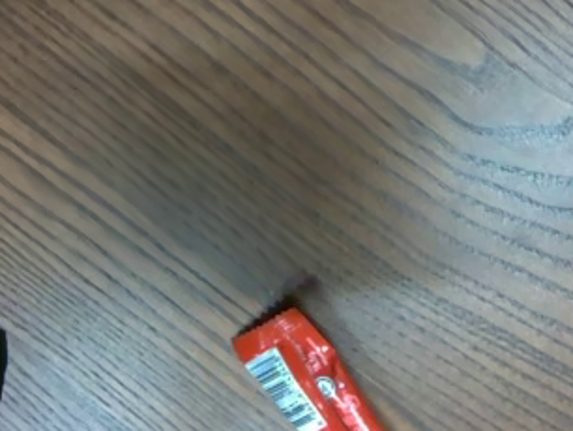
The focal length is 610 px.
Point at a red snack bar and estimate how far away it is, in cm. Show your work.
Pixel: (285, 351)
Opposite edges: (293, 420), (349, 376)
Size in pixels = sqrt((349 - 293)**2 + (420 - 376)**2) = 71 px
Real size ~ 2.6 cm
Distance from the camera = focal length * real size / size in pixels = 610 * 2.6 / 71 = 22.3 cm
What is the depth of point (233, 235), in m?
0.222
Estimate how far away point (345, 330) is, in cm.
22.3
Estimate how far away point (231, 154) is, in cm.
22.0
